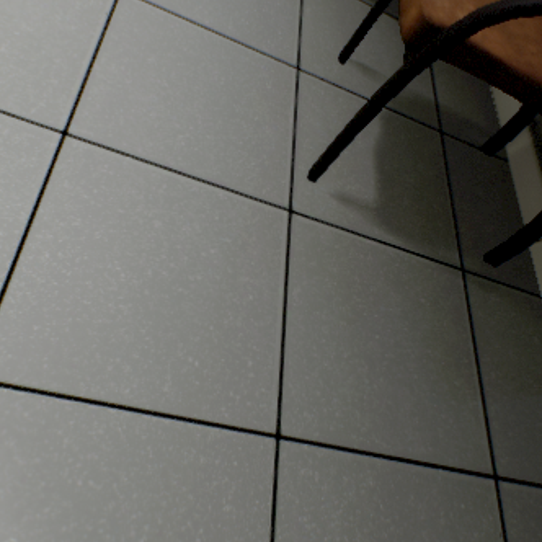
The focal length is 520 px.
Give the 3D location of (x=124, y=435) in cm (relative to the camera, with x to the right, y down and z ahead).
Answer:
(-23, 26, 82)

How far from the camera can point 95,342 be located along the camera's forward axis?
867mm

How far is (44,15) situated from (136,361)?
81 cm

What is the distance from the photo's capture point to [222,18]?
1.40 m

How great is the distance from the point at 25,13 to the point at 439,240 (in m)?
1.12

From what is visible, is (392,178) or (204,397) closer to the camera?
(204,397)

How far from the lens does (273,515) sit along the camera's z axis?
0.87 metres

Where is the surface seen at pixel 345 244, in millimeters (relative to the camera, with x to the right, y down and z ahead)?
(173, -64, 1218)

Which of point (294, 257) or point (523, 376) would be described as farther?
point (523, 376)

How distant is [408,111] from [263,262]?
2.67 ft

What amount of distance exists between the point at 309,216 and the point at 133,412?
594 mm

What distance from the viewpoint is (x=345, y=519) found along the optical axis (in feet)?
3.02

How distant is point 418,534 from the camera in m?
0.97

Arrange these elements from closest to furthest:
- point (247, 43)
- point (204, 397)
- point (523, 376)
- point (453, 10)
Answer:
point (204, 397)
point (453, 10)
point (523, 376)
point (247, 43)

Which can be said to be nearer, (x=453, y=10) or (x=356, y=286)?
(x=453, y=10)

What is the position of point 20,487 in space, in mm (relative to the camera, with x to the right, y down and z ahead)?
(-348, 299, 734)

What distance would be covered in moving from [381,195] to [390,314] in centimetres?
34

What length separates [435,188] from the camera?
4.81 ft

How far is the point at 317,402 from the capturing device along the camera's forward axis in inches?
39.3

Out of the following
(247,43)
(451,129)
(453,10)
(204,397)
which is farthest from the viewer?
(451,129)

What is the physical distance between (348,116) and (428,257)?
45 centimetres

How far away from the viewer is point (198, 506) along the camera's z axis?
0.83 metres

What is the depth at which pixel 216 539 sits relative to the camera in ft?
2.68
